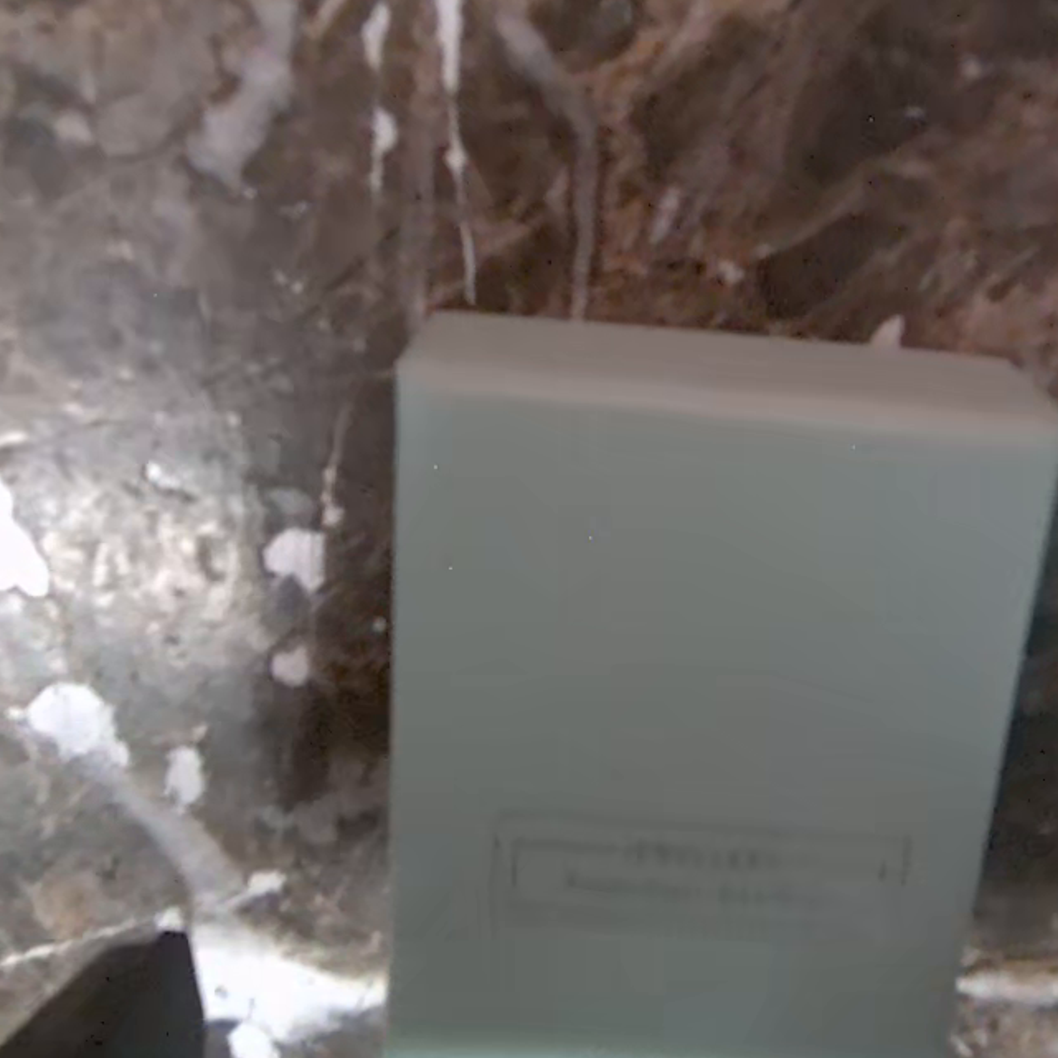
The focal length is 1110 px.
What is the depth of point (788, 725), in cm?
9.0
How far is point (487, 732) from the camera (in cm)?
9.0
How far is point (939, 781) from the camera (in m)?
0.092
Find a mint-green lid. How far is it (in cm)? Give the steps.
Location: (705, 725)
Edge pixels: (391, 775), (993, 803)
Size in the image = √((993 - 391)² + (803 - 775)²) = 603 px
True size ≈ 5.0 cm
Distance = focal length × true size / size in the image = 1110 × 5.0 / 603 = 9.2 cm
